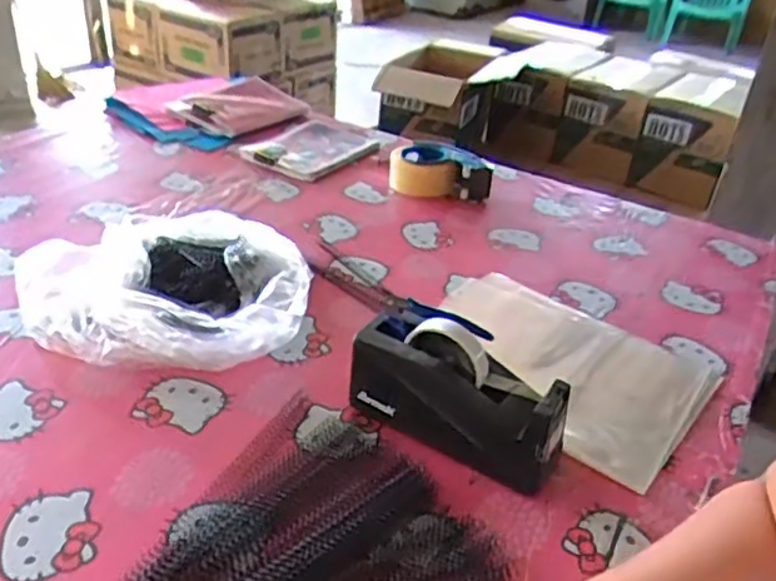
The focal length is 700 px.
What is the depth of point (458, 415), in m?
0.62
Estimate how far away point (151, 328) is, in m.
0.77
